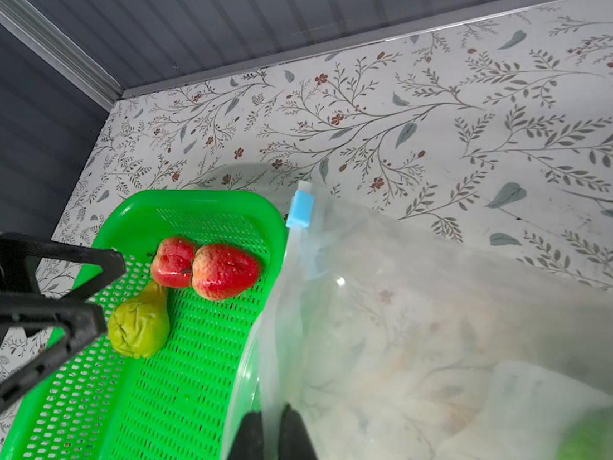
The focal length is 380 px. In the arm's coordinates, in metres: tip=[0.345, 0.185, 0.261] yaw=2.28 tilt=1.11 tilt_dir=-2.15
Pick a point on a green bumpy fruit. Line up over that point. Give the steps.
Green bumpy fruit: at (137, 327)
Where the gripper would land: (425, 456)
Error right in the picture ≈ -0.272 m
Error up in the picture ≈ 0.121 m
Picture right, in the arm's axes = (cos(yaw), sin(yaw)) = (cos(2.28), sin(2.28)) = (-0.651, 0.759)
Picture up, in the arm's axes = (-sin(yaw), cos(yaw)) = (-0.759, -0.651)
Move = error right × picture right + error up × picture up = -0.272 × (-0.651, 0.759) + 0.121 × (-0.759, -0.651) = (0.085, -0.285) m
New position = tip + move = (0.345, 0.185) + (0.085, -0.285) = (0.430, -0.100) m
Distance to move = √(0.085² + (-0.285)²) = 0.297 m
Already lined up (within 0.02 m)? 0.297 ≥ 0.02, so no
